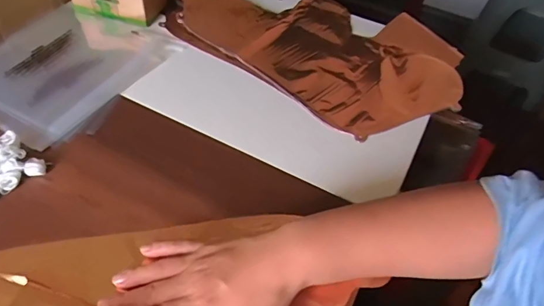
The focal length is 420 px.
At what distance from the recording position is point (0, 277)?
369mm

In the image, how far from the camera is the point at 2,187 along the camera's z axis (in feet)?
1.387

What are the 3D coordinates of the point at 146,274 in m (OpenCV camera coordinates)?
(-0.108, 0.104, 0.361)

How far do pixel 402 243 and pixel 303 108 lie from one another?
23.8cm

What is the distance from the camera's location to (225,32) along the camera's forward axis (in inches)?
24.86

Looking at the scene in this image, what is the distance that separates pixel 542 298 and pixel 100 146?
1.432 ft

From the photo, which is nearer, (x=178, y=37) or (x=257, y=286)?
(x=257, y=286)

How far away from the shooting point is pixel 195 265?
0.346 m

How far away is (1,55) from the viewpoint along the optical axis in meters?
0.558

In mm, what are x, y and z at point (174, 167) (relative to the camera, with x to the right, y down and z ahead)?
(-109, 16, 465)

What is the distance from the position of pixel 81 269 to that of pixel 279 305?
0.185 metres

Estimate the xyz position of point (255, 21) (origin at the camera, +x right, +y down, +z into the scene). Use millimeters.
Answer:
(-25, -204, 642)

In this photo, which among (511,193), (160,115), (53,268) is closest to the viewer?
(511,193)

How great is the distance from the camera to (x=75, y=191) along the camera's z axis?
1.421 ft

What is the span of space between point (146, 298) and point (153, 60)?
13.27 inches

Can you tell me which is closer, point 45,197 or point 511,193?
point 511,193

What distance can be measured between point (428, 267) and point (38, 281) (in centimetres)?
33.7

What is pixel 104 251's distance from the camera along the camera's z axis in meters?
0.391

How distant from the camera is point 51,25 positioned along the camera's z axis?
2.036 ft

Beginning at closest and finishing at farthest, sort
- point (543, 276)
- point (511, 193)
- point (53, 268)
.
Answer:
point (543, 276)
point (511, 193)
point (53, 268)

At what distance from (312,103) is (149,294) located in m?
0.321

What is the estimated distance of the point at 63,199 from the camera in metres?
0.426

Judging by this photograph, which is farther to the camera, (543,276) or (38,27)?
(38,27)
